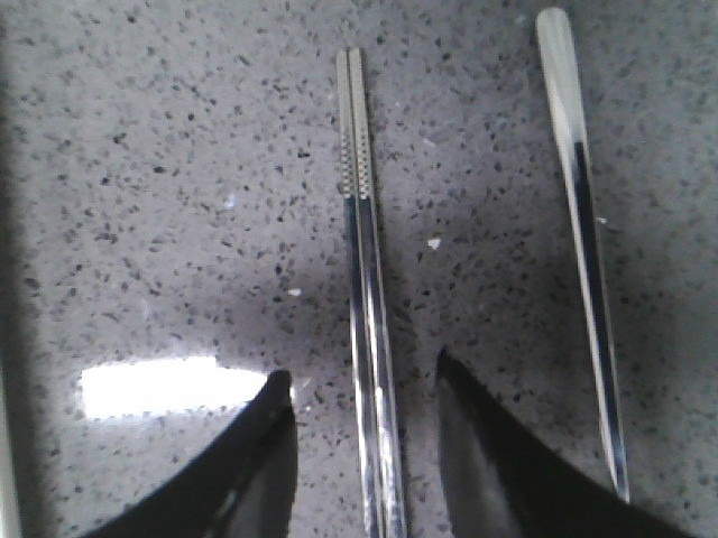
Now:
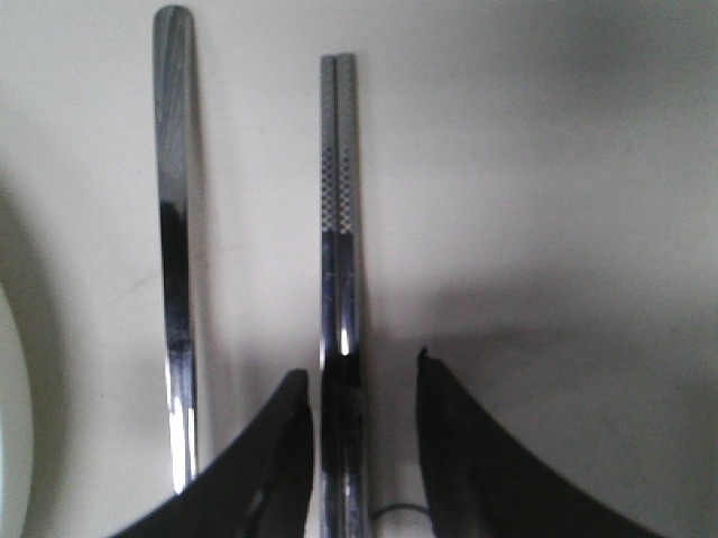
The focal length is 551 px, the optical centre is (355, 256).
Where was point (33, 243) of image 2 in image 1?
out of view
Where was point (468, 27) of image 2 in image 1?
out of view
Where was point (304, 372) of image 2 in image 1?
on the gripper
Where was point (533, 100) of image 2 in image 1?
out of view
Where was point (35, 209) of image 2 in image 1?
out of view
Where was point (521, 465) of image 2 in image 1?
on the gripper
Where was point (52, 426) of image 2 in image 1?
out of view
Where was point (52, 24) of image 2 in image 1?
out of view
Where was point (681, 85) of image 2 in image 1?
out of view
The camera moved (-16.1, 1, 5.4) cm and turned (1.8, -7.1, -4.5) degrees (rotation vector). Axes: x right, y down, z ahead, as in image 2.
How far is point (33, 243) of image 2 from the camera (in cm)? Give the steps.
Same point in image 1: out of view, so can't triangulate
Depth by eye ~ 14.3 cm
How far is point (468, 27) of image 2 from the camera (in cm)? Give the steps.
Same point in image 1: out of view, so can't triangulate
Depth by eye ~ 12.3 cm
